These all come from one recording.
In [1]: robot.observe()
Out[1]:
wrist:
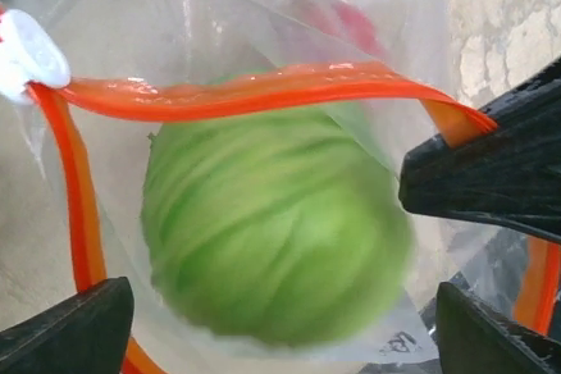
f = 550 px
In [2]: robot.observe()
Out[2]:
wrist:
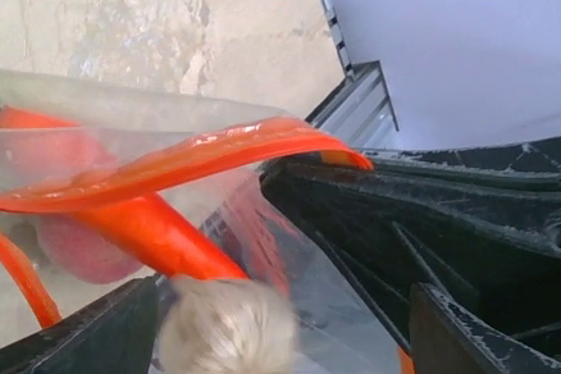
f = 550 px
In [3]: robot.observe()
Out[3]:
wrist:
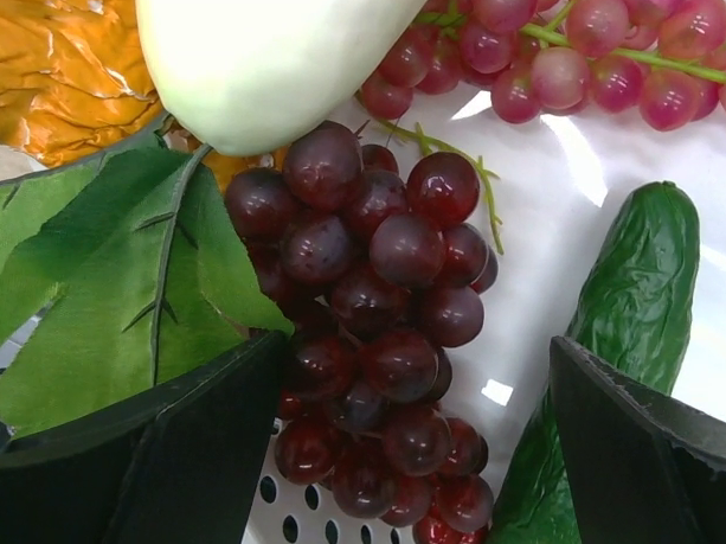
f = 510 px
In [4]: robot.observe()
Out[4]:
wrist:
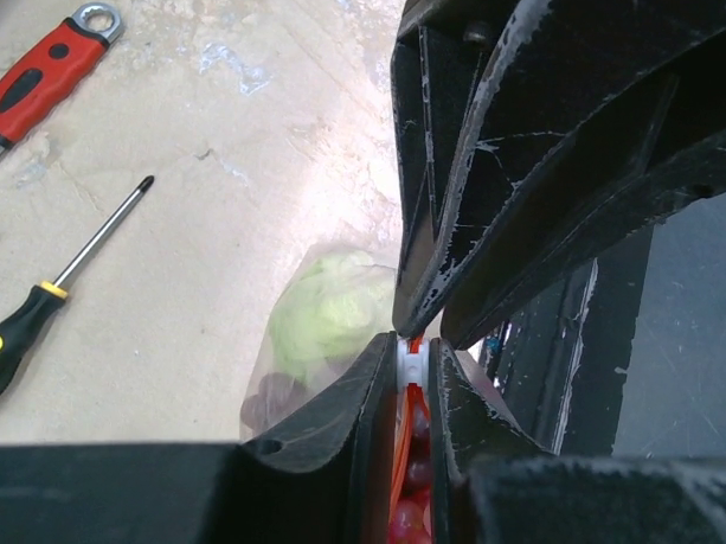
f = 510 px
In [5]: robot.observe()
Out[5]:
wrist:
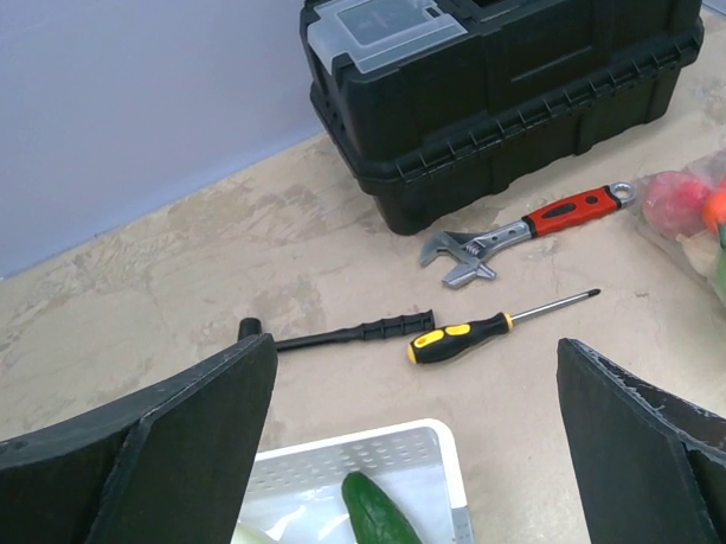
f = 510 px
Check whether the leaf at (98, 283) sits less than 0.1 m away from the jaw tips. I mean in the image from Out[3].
Yes
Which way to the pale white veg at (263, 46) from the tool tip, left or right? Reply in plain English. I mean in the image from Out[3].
The lateral correction needed for the pale white veg at (263, 46) is to the left.
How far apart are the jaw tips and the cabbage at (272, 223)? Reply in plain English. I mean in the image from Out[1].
The distance from the fingertips to the cabbage at (272, 223) is 0.019 m.
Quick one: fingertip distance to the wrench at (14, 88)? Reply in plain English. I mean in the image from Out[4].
Distance from the fingertips to the wrench at (14, 88): 0.389 m.
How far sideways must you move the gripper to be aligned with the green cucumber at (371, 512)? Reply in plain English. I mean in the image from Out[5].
Centering the tool tip on the green cucumber at (371, 512) calls for a sideways translation of 0.046 m to the left.
